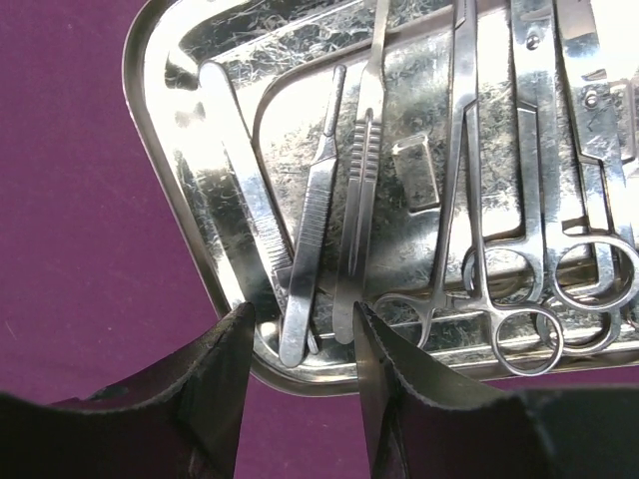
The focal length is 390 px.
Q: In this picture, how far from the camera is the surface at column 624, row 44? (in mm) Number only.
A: 112
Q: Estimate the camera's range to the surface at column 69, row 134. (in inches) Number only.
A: 6.5
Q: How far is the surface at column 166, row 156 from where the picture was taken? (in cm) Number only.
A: 15.7
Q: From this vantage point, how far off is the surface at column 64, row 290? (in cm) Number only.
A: 19.6
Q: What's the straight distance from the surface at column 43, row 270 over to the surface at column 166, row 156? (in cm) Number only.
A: 10.0
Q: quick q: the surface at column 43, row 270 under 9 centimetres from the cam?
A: no
